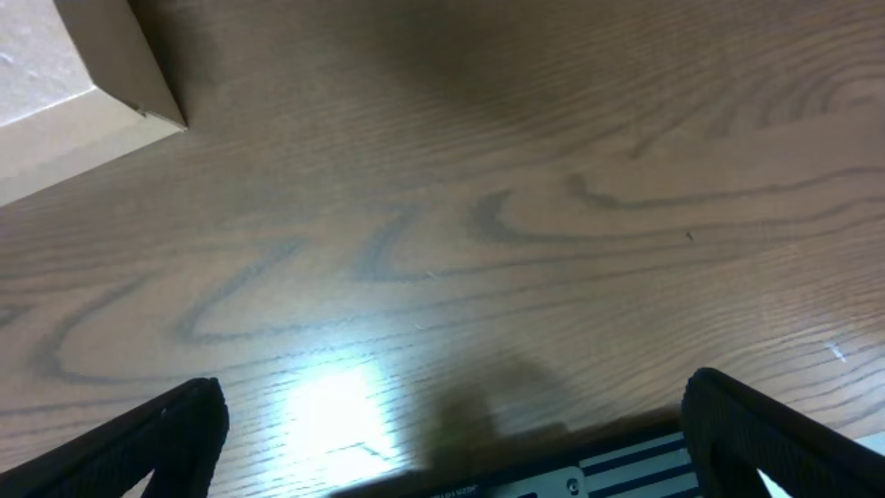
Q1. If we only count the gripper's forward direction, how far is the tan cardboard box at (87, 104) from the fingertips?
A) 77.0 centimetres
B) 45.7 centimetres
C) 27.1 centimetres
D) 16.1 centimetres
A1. D

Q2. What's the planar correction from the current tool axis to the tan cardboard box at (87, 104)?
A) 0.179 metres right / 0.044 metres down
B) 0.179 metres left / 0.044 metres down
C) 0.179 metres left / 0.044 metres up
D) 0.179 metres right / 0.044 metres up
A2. C

